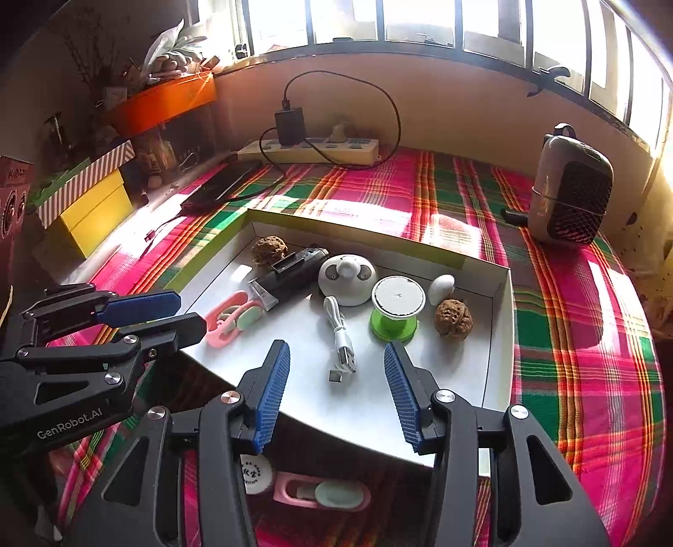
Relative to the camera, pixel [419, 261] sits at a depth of 0.198 m.
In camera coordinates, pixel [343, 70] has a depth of 0.368 m.
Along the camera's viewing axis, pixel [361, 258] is 0.197 m out.
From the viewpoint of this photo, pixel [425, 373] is 0.091 m away.
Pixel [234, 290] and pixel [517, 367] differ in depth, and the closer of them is pixel [517, 367].
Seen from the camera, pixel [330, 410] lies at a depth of 0.143 m.
